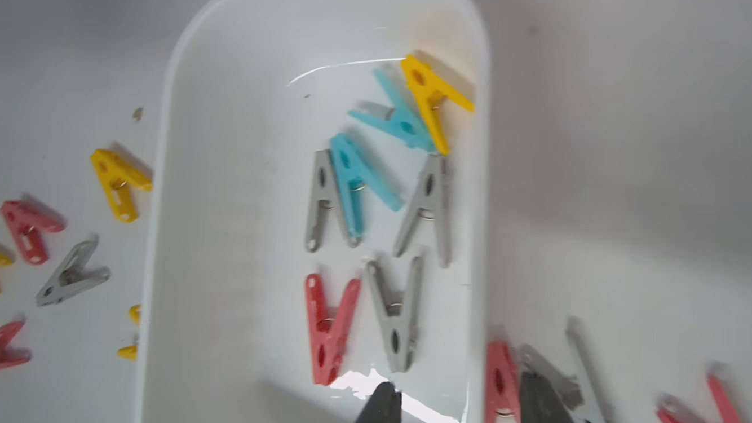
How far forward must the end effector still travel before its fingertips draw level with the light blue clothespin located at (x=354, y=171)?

5.0 in.

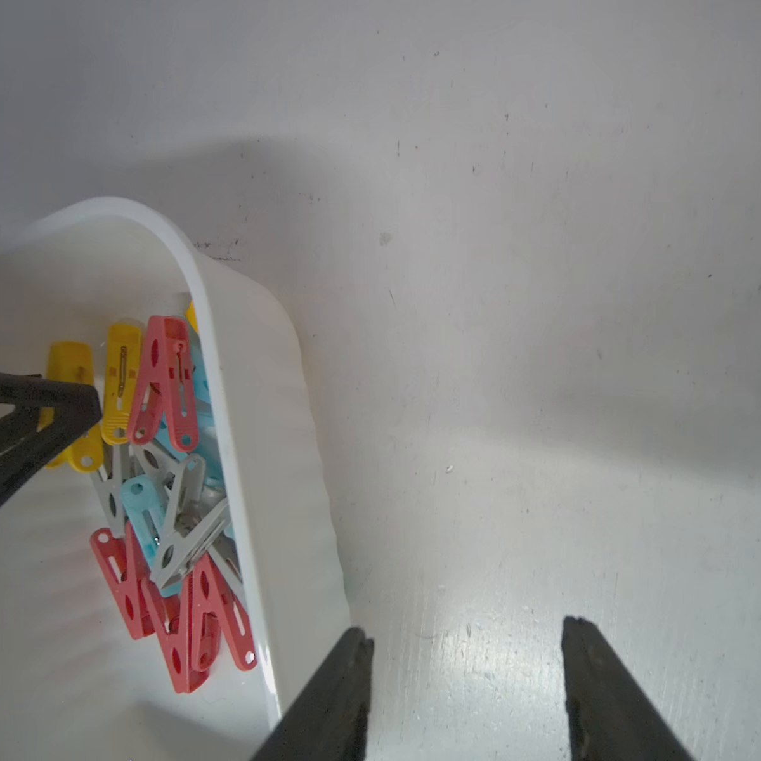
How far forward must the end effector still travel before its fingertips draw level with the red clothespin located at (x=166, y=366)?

4.2 in.

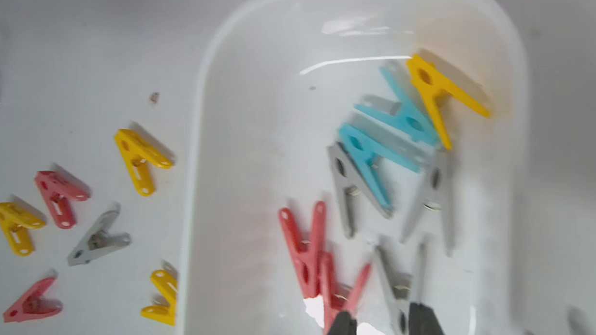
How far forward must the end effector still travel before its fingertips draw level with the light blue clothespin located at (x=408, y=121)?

4.3 in.

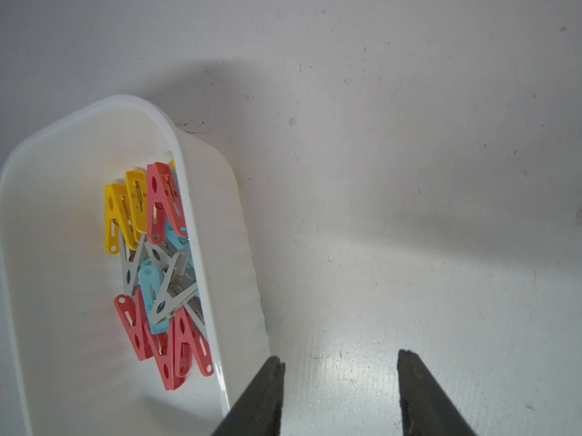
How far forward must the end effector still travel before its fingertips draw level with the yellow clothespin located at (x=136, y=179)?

5.1 in.

